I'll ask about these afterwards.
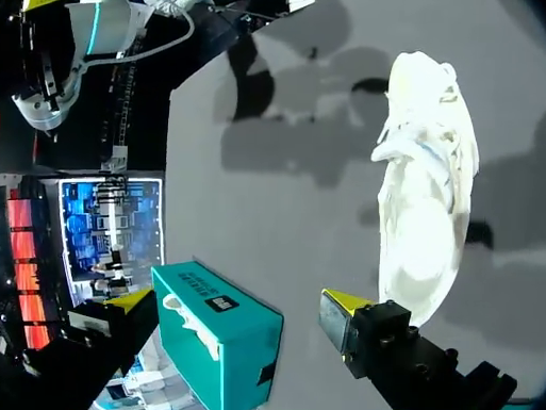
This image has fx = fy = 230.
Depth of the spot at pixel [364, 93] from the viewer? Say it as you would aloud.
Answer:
Twenty-seven centimetres
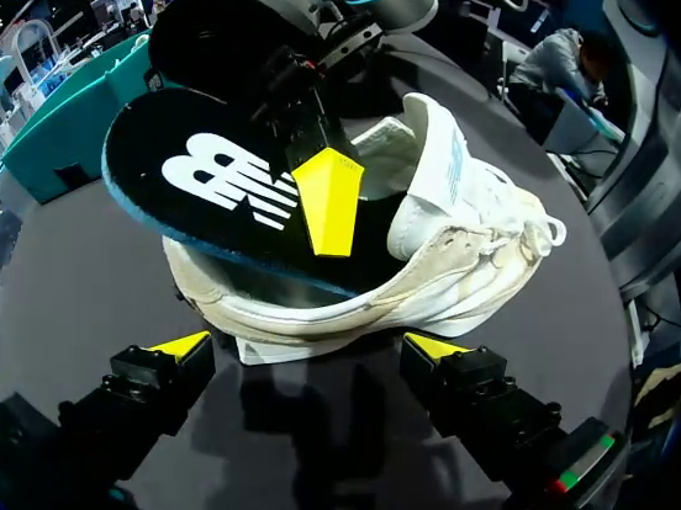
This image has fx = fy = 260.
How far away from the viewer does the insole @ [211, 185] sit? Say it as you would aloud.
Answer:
Seven centimetres
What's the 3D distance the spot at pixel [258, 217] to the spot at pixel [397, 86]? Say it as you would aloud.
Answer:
Forty-one centimetres
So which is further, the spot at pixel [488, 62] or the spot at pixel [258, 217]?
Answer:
The spot at pixel [488, 62]
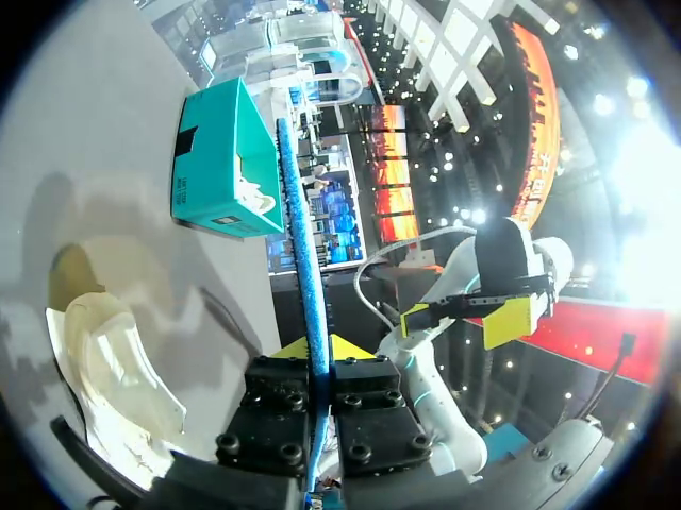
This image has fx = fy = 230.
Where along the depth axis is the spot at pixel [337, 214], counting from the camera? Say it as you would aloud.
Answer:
Six hundred twenty-eight centimetres
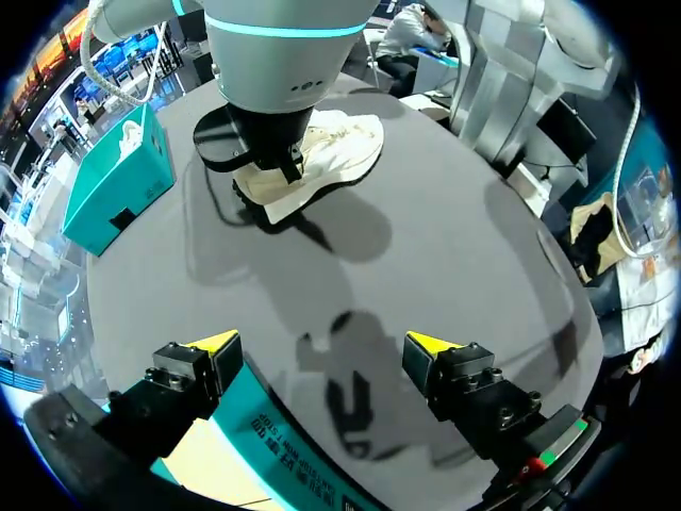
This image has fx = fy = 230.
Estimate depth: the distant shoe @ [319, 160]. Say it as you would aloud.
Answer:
Thirty centimetres
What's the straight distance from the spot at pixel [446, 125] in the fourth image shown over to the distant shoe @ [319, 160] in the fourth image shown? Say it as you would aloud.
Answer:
Eighty-nine centimetres
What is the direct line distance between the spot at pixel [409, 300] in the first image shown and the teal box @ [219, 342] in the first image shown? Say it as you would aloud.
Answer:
Twenty-eight centimetres
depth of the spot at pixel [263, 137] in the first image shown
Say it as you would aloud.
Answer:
Forty-two centimetres
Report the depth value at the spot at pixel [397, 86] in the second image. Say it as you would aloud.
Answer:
Thirty-six centimetres
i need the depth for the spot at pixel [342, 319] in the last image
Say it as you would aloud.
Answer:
Twenty-nine centimetres
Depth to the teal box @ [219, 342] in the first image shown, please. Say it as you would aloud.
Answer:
Thirty centimetres
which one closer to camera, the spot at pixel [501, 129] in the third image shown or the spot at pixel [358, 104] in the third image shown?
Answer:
The spot at pixel [501, 129] in the third image shown
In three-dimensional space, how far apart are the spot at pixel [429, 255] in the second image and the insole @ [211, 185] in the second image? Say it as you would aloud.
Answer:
Eight centimetres
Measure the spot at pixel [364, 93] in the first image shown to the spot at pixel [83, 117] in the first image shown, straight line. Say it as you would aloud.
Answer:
Two hundred forty-eight centimetres
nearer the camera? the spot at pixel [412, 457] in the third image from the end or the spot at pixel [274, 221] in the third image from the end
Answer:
The spot at pixel [274, 221] in the third image from the end
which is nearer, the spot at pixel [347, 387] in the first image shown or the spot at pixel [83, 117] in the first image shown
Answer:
The spot at pixel [347, 387] in the first image shown
